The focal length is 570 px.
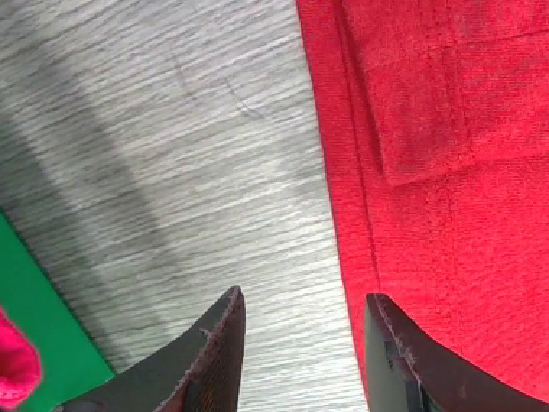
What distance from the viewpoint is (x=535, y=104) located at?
0.143 metres

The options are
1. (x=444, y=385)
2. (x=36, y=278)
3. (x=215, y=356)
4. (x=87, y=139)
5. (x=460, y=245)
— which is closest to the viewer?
(x=444, y=385)

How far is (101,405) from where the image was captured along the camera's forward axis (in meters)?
0.076

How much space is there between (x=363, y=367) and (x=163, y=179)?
95 millimetres

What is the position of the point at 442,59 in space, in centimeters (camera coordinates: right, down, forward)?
(4.4, -3.8, 14.7)

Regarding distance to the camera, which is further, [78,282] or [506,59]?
[78,282]

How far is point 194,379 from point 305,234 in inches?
3.89

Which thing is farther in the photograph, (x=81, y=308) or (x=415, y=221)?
(x=81, y=308)

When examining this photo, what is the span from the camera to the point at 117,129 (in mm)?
185

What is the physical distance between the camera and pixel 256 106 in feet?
0.553

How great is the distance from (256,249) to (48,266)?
3.33 inches

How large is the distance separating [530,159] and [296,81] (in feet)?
0.225

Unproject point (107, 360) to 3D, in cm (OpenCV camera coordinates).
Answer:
(-6.7, 6.3, 23.2)

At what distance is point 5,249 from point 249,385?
101 millimetres

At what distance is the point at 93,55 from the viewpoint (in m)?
0.176

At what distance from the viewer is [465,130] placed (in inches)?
5.86

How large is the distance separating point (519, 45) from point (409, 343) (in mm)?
84

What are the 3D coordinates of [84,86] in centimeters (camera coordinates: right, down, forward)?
(-5.8, -3.7, 18.2)

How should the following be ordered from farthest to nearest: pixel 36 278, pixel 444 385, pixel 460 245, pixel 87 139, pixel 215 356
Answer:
pixel 36 278 > pixel 87 139 > pixel 460 245 > pixel 215 356 > pixel 444 385

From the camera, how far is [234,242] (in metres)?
0.191

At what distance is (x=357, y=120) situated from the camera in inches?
6.30

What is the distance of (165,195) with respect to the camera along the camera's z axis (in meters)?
0.191

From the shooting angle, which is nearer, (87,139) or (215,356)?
(215,356)
